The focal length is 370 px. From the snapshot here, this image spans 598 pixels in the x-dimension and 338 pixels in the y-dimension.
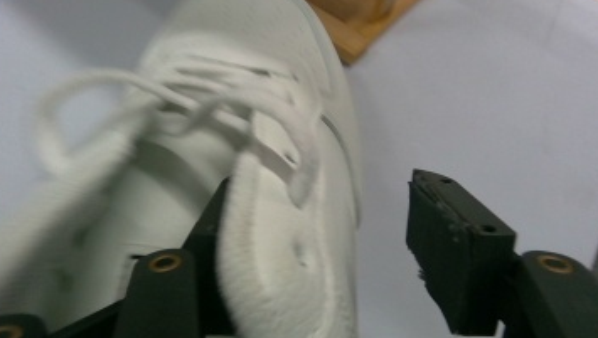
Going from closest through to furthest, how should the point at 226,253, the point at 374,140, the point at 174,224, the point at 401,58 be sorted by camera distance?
the point at 226,253, the point at 174,224, the point at 374,140, the point at 401,58

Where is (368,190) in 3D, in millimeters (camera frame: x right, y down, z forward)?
(37, 12, 193)

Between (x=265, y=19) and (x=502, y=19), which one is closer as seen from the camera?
(x=265, y=19)

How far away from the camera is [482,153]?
214 millimetres

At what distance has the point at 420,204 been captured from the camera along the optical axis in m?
0.09

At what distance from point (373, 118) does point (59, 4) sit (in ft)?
0.69

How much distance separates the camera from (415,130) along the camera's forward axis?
217 mm

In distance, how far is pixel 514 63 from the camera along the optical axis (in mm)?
256

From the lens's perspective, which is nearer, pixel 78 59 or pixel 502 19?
pixel 78 59

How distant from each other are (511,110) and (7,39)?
12.22 inches

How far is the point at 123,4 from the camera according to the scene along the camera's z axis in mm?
242

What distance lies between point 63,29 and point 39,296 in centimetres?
18.8

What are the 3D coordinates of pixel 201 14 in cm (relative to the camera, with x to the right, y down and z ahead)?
(-4.3, -6.9, 16.4)

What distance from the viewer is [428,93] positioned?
23.3 centimetres

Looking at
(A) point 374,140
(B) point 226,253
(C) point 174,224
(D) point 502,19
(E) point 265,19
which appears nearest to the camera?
(B) point 226,253

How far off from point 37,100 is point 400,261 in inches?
8.23

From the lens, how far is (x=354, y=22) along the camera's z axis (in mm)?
245

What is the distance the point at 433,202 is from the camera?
85 millimetres

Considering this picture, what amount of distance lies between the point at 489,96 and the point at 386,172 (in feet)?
0.32

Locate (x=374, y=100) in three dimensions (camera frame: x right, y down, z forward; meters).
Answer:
(0.047, -0.042, 0.225)

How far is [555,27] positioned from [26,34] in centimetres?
36.7

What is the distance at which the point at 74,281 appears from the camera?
4.48 inches

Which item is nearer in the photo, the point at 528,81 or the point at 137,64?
the point at 137,64
